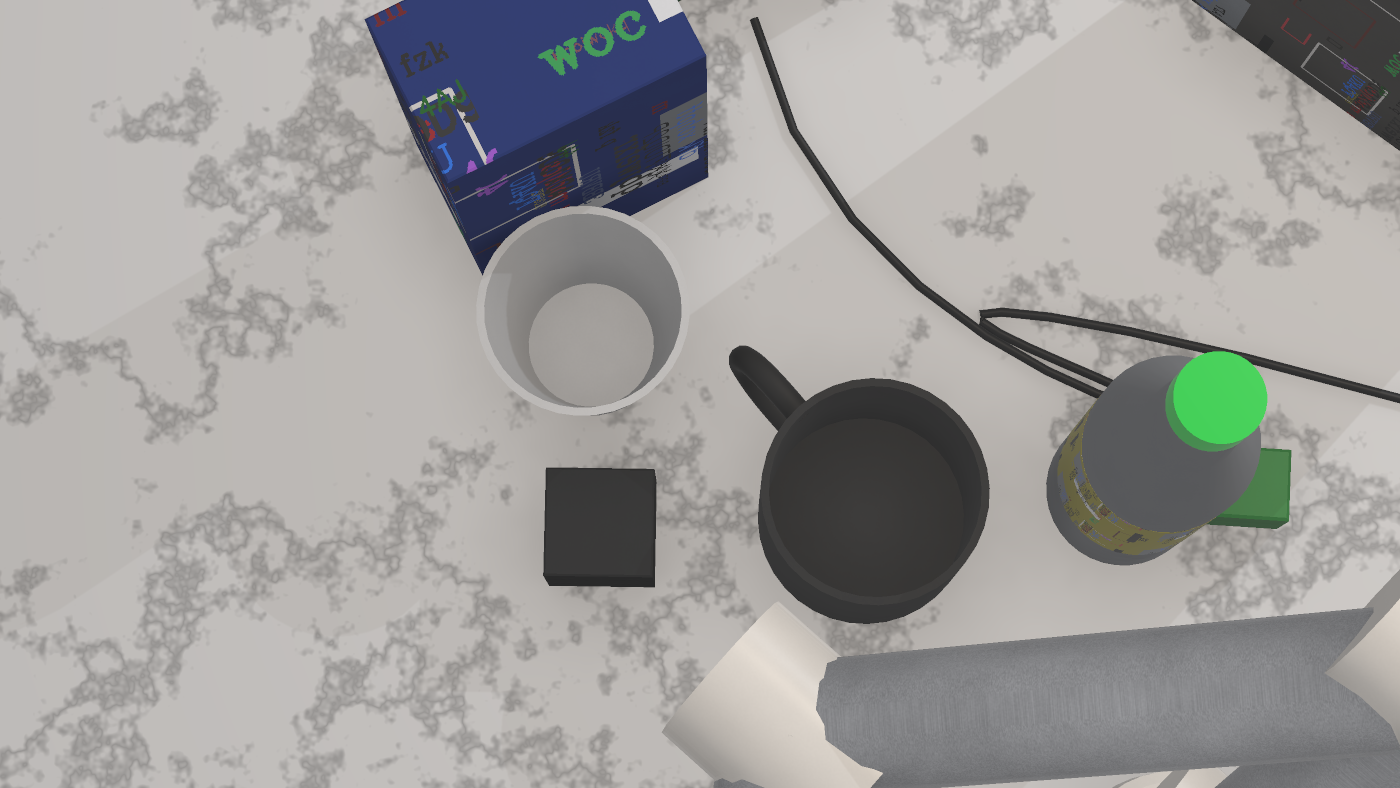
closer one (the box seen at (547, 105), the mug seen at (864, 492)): The box.
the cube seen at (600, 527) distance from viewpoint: 1118 millimeters.
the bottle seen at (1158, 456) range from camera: 986 millimeters.
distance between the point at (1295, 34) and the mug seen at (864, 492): 247 millimeters.
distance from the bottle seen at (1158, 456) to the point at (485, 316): 264 millimeters.
